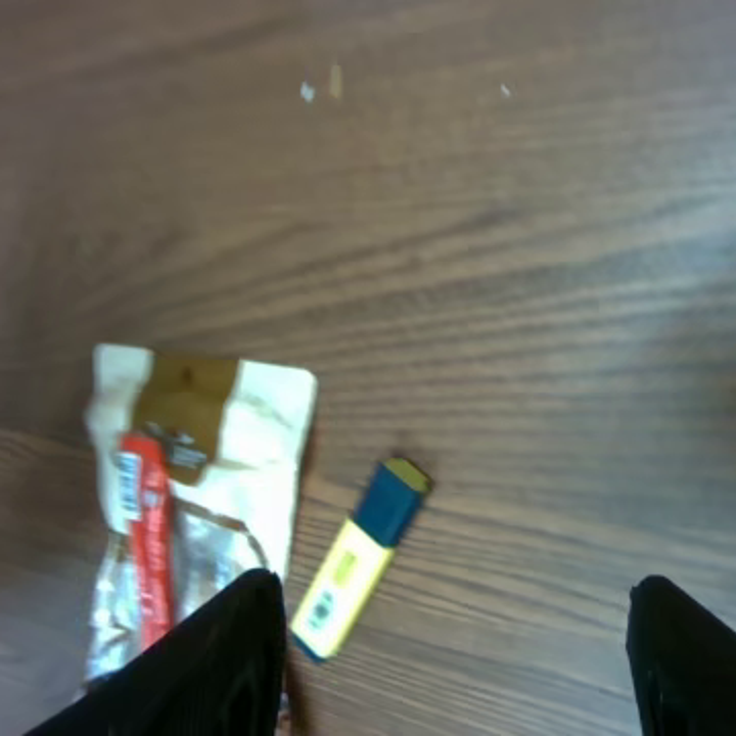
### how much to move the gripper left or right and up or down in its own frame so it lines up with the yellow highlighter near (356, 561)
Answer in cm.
You'd move 4.8 centimetres to the left and 13.2 centimetres down.

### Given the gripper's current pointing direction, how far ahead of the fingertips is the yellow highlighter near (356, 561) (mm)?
That'd be 162 millimetres.

